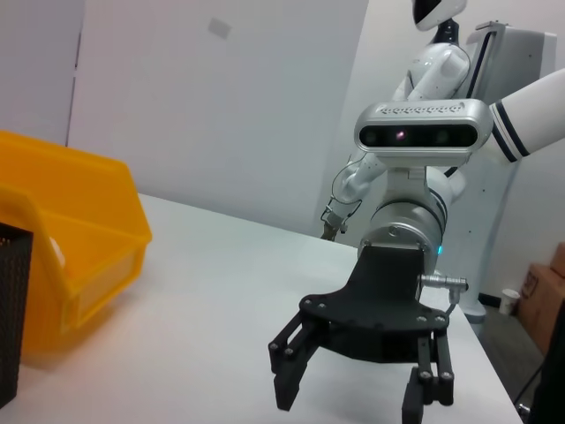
I want the one farther from the camera, the spot at <50, 308> or the spot at <148, 21>. The spot at <148, 21>.
Work out how far the spot at <319, 162> is from the camera's viewpoint. 838 mm.
What's the additional depth of the spot at <327, 83> compared with the spot at <124, 374>? 420 mm.
camera to the spot at <482, 177> distance pls 2057 mm.
How far does the camera sit from the spot at <245, 221>? 816 mm.
Determine the distance from the spot at <245, 221> to the spot at <482, 177>. 1500 mm.
